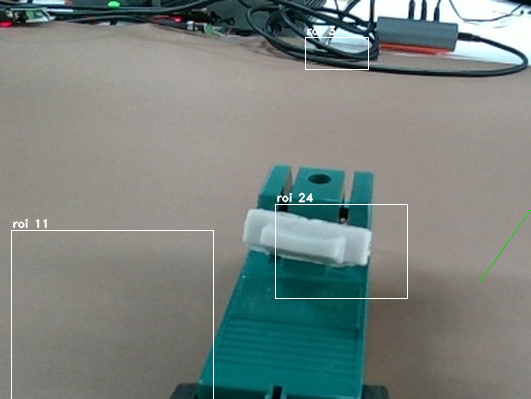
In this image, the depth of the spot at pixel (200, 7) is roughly 0.652 m.
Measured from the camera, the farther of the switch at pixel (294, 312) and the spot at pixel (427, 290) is the spot at pixel (427, 290).
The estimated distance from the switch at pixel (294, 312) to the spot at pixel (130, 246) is 0.114 m.
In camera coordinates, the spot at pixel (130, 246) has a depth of 0.252 m.
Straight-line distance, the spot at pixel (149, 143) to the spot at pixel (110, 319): 0.171 m.
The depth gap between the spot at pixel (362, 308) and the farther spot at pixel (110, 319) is 0.045 m.
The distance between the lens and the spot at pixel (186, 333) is 0.201 m.
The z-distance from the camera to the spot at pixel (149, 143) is 0.359 m.
